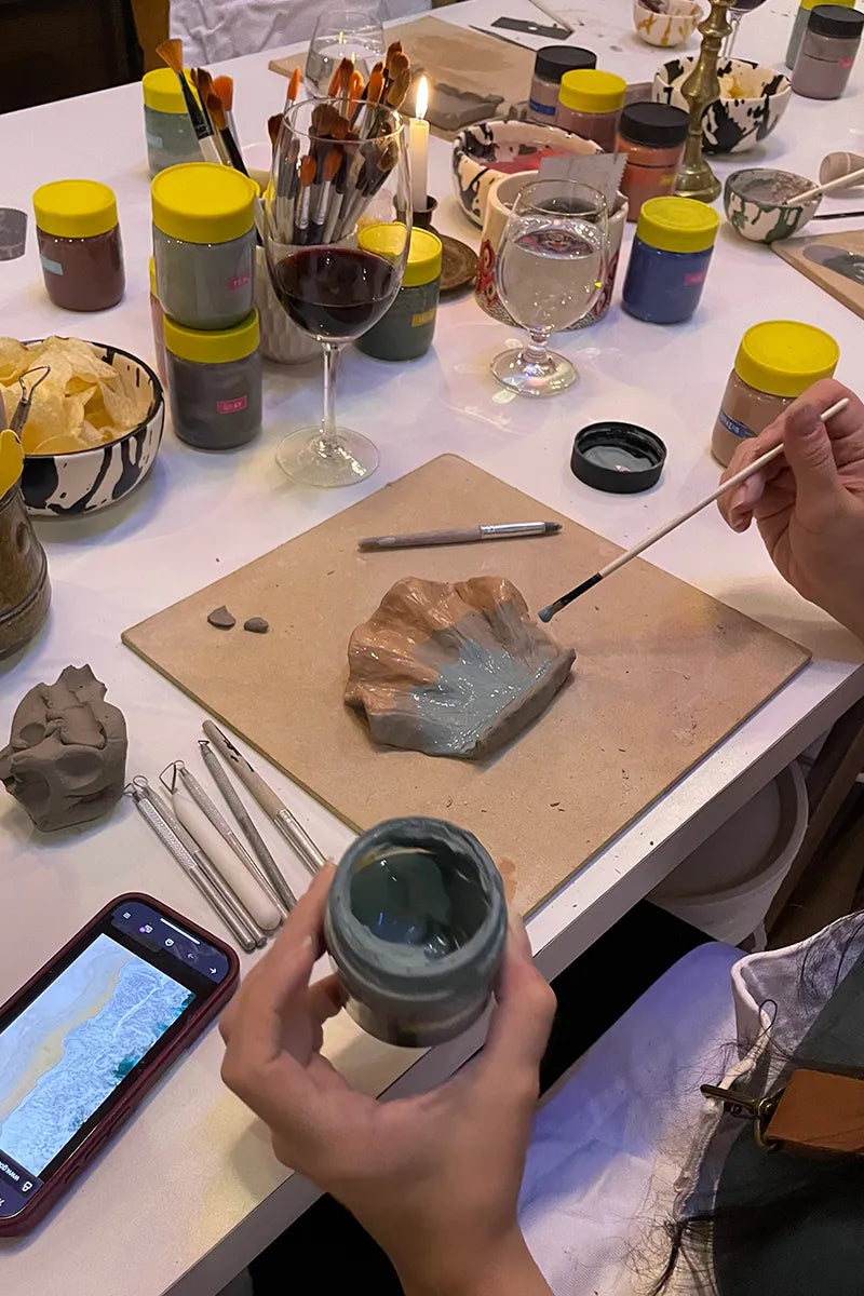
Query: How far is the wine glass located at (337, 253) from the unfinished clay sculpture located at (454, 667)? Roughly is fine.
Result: 24 cm
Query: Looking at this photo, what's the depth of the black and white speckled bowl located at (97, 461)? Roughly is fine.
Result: 85 cm
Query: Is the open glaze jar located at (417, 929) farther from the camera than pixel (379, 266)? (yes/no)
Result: No
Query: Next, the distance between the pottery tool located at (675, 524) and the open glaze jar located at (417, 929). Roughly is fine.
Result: 32 cm
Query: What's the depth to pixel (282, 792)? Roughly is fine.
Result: 76 cm
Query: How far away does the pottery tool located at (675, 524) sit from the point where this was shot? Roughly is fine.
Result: 87 cm
